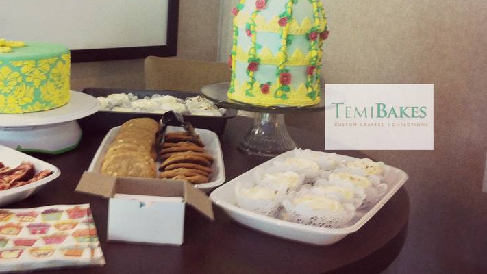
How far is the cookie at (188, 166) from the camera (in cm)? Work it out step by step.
Opposite edges: (165, 166), (212, 171)
True span ≈ 9.6 cm
Span in pixels = √((212 − 165)² + (171 − 166)²) = 47 px
Focal length ≈ 580 px
Depth = focal length × true span / span in pixels = 580 × 9.6 / 47 = 118.5 cm
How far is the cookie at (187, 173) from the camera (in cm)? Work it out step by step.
Opposite edges: (159, 173), (210, 173)
True span ≈ 10.1 cm
Span in pixels = 210 − 159 = 51 px
Depth = focal length × true span / span in pixels = 580 × 10.1 / 51 = 114.9 cm
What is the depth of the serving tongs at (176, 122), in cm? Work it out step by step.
Opposite edges: (155, 137), (198, 137)
True span ≈ 10.4 cm
Span in pixels = 198 − 155 = 43 px
Depth = focal length × true span / span in pixels = 580 × 10.4 / 43 = 140.3 cm
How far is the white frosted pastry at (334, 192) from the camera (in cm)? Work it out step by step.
Opposite edges: (315, 182), (364, 201)
True span ≈ 9.4 cm
Span in pixels = √((364 − 315)² + (201 − 182)²) = 53 px
Depth = focal length × true span / span in pixels = 580 × 9.4 / 53 = 102.9 cm
